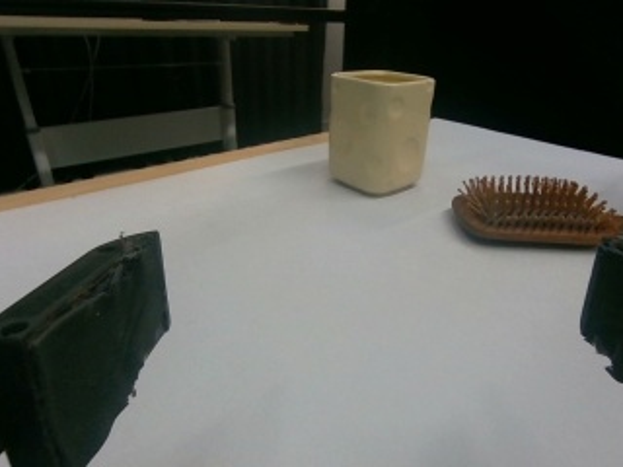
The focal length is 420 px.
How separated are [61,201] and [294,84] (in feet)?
7.101

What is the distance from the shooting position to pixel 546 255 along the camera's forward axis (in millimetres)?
321

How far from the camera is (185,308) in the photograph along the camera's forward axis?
255mm

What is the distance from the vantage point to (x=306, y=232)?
347 mm

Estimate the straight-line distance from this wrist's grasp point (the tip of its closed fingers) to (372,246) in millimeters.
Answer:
220

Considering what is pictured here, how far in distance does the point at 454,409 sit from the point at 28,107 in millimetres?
1679

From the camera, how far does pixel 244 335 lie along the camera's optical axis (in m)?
0.233

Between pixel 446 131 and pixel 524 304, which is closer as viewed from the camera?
pixel 524 304

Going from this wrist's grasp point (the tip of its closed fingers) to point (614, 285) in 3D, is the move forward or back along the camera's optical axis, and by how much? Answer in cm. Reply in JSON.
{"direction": "back", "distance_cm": 3.1}

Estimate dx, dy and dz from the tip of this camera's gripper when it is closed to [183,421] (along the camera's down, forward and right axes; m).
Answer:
(0.075, 0.072, -0.071)

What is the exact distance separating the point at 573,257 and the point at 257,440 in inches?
10.97

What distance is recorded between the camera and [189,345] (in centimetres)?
22.6

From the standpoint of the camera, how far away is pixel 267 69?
2227 mm

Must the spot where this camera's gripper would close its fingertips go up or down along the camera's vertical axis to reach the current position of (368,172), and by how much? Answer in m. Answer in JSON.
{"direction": "up", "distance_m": 0.066}

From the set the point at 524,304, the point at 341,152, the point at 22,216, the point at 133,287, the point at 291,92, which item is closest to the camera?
the point at 133,287

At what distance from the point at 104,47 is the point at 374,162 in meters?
1.640

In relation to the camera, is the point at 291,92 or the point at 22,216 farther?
the point at 291,92

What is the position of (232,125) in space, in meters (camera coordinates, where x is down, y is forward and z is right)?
(-0.482, 1.896, -0.348)

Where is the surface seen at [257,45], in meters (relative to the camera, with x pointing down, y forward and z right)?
(-0.941, 2.117, -0.264)

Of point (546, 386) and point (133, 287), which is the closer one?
point (133, 287)

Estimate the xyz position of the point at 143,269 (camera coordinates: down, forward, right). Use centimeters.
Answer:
(0.7, 8.6, -3.3)

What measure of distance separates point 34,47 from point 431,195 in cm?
164.9

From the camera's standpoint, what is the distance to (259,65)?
217.9 cm

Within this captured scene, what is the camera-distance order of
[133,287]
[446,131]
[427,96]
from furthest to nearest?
1. [446,131]
2. [427,96]
3. [133,287]

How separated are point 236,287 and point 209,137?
176.5 cm

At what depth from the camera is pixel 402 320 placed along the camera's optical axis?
0.249 meters

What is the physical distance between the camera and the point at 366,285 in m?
0.281
